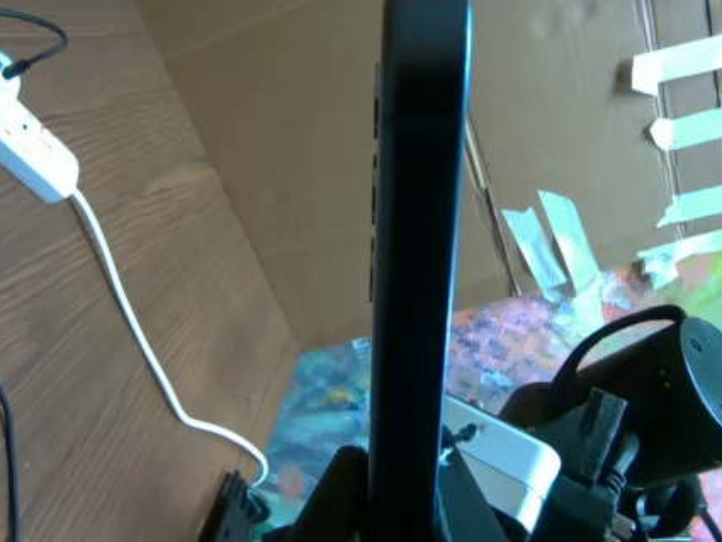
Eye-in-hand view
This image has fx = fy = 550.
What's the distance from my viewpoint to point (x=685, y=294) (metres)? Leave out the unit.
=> 1.006
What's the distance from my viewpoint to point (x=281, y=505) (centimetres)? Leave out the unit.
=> 79.5
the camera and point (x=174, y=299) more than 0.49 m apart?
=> Yes.
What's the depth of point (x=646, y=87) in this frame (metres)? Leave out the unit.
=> 0.882
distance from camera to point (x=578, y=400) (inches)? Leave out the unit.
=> 9.3
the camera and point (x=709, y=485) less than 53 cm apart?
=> No.
